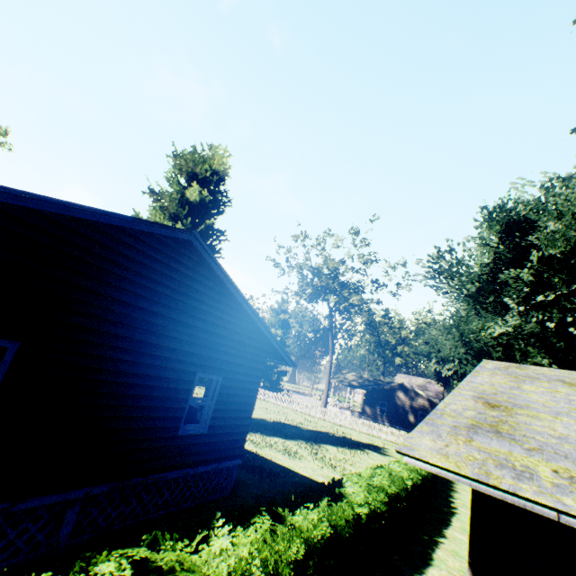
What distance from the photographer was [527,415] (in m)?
4.55

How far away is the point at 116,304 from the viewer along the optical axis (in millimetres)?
5980

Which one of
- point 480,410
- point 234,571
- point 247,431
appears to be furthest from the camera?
point 247,431

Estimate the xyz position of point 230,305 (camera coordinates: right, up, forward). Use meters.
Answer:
(-1.76, -0.54, 8.86)

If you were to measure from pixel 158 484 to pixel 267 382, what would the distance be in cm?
3815

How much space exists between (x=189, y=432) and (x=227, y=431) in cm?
160

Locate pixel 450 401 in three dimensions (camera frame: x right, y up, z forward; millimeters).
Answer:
(2873, -2014, 5094)

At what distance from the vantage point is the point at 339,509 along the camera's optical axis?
605 cm

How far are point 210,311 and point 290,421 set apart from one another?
873 inches

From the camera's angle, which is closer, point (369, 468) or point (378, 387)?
point (369, 468)

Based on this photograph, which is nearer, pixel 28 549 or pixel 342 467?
pixel 28 549

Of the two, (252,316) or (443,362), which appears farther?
(443,362)

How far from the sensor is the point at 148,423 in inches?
266

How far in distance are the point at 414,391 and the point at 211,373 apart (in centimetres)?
3715

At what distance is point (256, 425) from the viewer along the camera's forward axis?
21250 millimetres

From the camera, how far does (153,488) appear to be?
23.1 feet

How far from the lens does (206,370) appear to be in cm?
817

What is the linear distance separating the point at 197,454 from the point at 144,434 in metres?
2.03

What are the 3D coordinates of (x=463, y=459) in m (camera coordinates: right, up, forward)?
(1.99, -1.95, 3.28)

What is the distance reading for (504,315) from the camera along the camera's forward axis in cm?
3900

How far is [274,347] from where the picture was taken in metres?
10.6

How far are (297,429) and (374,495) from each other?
17.6 m

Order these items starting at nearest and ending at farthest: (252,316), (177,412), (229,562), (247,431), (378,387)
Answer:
(229,562), (177,412), (252,316), (247,431), (378,387)
